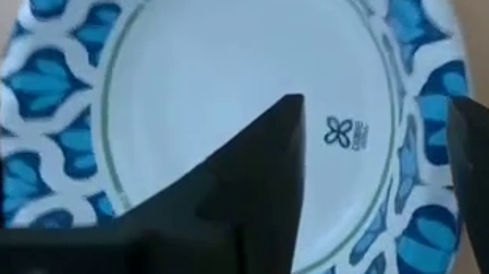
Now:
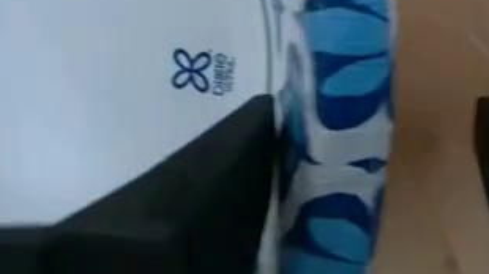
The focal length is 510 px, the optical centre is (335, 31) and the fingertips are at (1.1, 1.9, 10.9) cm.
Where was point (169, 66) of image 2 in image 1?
[323, 128]
